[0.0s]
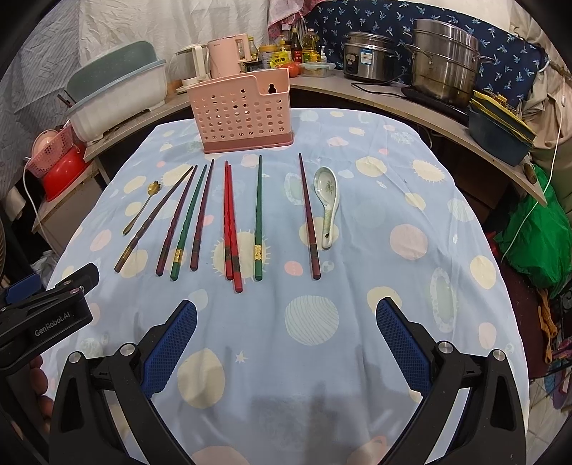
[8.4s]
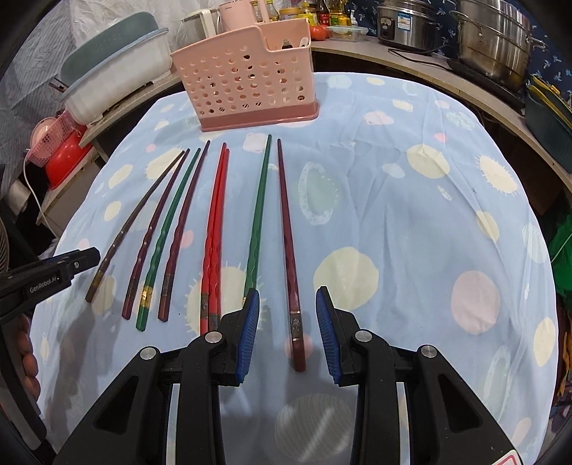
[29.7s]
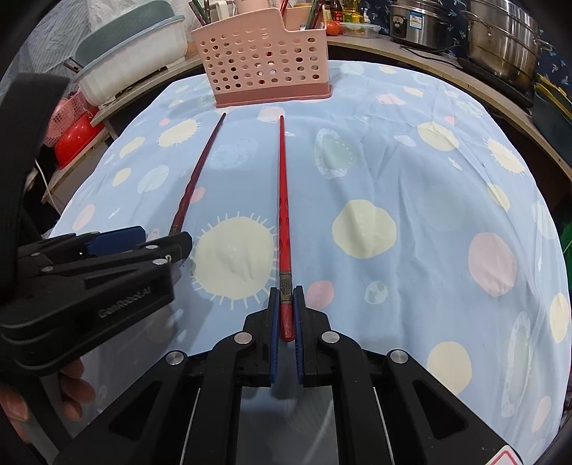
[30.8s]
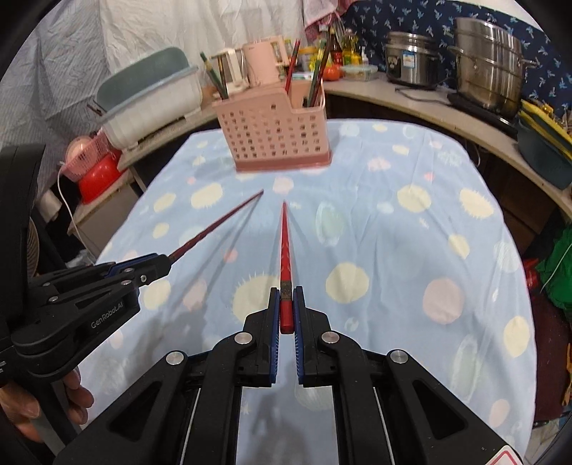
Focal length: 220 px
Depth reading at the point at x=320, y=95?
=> 0.309 m
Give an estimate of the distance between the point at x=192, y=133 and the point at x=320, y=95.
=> 0.494 m
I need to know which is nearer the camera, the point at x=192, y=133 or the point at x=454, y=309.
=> the point at x=454, y=309
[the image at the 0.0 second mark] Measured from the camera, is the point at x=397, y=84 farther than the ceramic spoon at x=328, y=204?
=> yes
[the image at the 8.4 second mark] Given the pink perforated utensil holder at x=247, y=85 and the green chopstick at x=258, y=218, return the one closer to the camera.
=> the green chopstick
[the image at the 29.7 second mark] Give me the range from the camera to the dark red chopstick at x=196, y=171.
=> 0.200 m
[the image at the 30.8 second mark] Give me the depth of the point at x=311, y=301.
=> 0.215 m
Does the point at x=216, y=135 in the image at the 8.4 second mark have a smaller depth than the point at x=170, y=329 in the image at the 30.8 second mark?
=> no
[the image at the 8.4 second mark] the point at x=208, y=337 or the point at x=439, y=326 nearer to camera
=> the point at x=208, y=337
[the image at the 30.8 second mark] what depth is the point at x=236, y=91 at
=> 0.758 m
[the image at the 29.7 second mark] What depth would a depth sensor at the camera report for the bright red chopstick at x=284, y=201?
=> 0.162 m
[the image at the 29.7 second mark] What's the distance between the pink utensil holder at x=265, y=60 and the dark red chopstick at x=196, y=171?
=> 0.184 m
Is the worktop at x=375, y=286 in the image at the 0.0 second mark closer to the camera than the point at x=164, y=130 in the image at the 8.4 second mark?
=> yes
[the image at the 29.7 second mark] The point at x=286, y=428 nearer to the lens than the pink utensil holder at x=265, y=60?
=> yes
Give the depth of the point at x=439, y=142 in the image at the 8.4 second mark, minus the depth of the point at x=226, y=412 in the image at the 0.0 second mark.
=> 0.071 m
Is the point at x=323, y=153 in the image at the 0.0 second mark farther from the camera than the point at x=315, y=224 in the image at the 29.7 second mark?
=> yes
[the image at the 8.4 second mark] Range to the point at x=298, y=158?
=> 0.223 m
